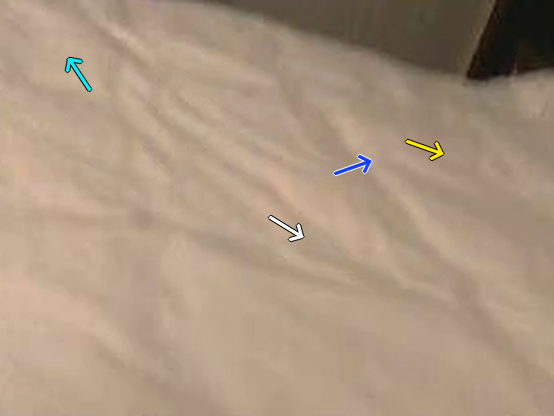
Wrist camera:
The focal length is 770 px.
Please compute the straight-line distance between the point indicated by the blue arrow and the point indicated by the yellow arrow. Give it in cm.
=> 17.2
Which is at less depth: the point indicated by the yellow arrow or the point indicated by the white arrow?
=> point indicated by the white arrow
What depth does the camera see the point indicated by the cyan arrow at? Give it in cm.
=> 98.7
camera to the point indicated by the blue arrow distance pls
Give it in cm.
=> 98.5
